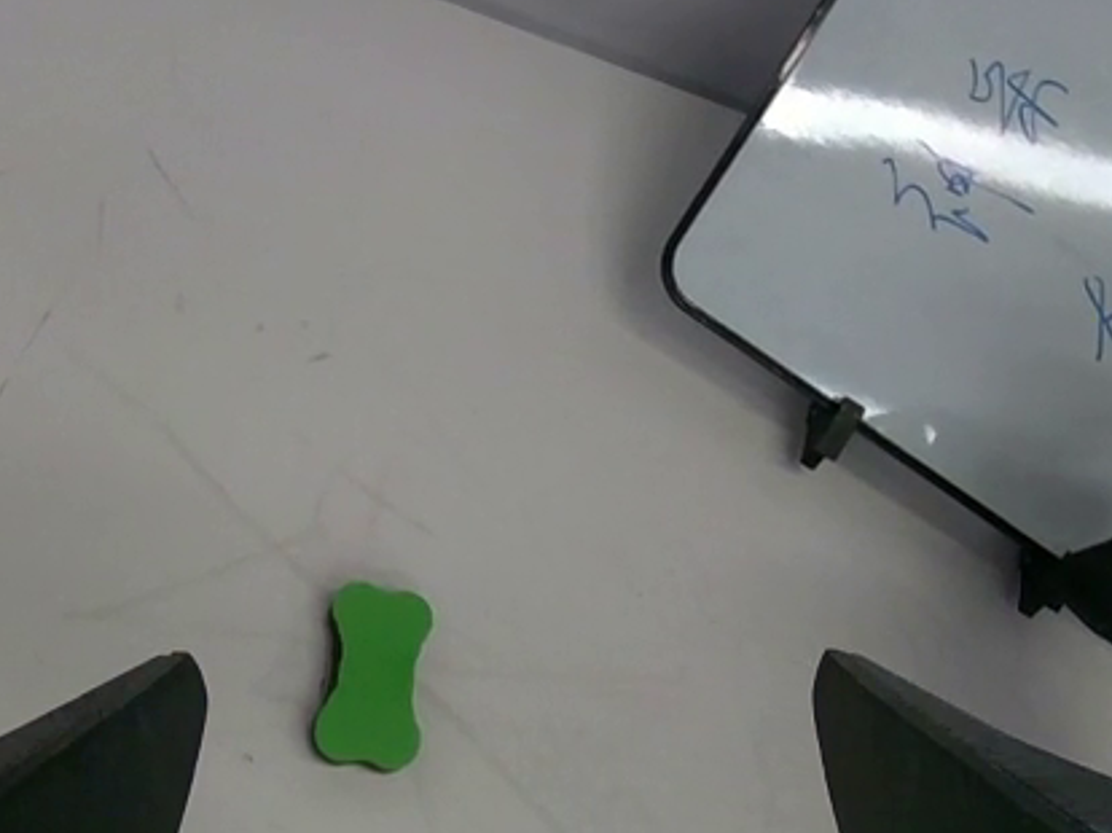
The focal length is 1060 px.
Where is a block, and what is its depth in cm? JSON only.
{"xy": [372, 678], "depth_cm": 40.6}
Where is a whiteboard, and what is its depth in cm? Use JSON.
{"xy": [1048, 243], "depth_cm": 52.1}
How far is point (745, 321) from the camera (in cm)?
51.2
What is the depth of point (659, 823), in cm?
44.1
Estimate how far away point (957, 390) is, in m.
0.52
